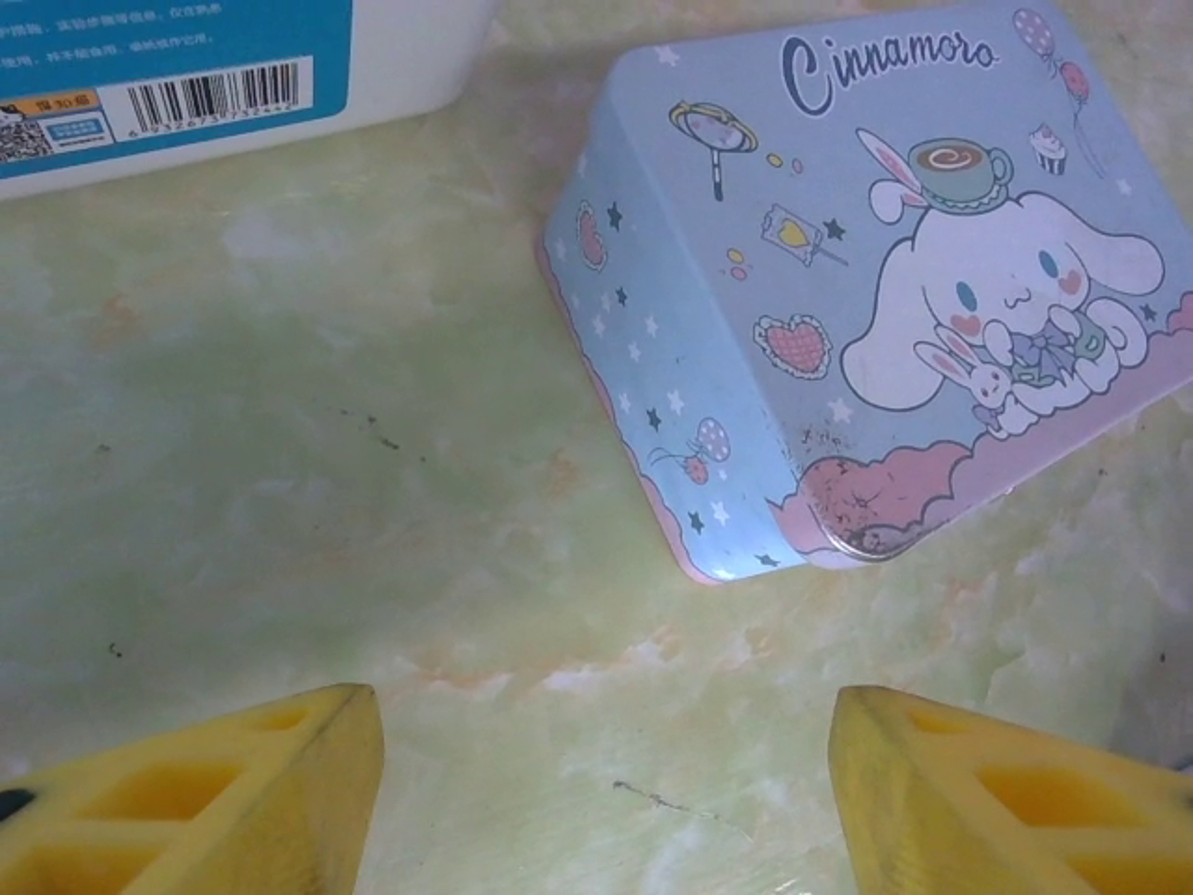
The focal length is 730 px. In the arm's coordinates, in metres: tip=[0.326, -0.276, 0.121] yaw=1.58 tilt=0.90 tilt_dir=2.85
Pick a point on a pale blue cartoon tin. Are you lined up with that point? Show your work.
Pale blue cartoon tin: at (877, 280)
Going straight down, the gripper lands at: (465, 688)
Gap right in the image ~ 0.078 m
Gap up in the image ~ 0.092 m
Image right, in the arm's axes = (cos(yaw), sin(yaw)) = (cos(1.58), sin(1.58)) = (-0.009, 1.000)
Image up, in the arm's axes = (-sin(yaw), cos(yaw)) = (-1.000, -0.009)
Move = gap right * image right + gap up * image up = 0.078 * (-0.009, 1.000) + 0.092 * (-1.000, -0.009) = (-0.093, 0.077) m
Goal = tip + move = (0.326, -0.276) + (-0.093, 0.077) = (0.233, -0.199) m
Length of the move = sqrt((-0.093)**2 + 0.077**2) = 0.121 m
Lined up (within 0.02 m)? 0.121 >= 0.02, so no
